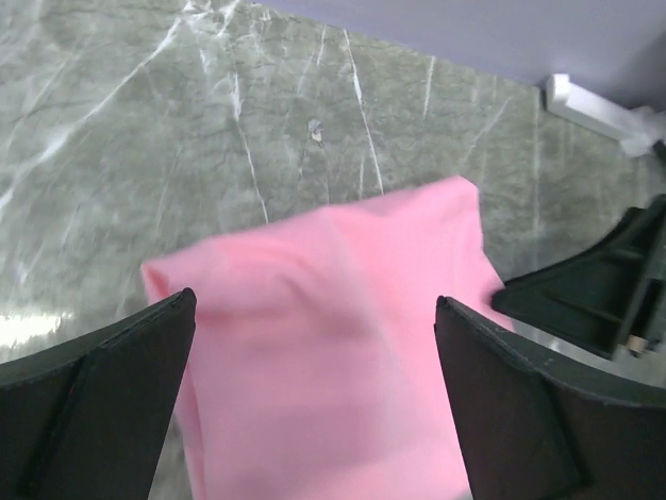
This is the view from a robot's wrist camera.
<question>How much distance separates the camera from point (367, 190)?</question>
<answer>30.8 cm.</answer>
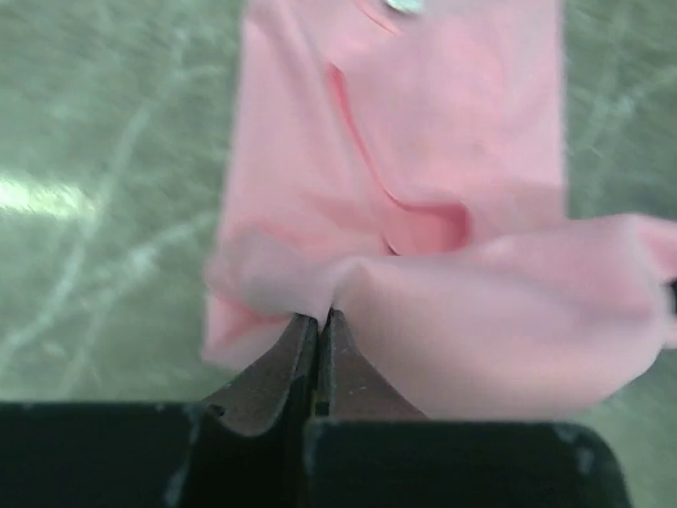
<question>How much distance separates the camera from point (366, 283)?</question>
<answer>16.2 cm.</answer>
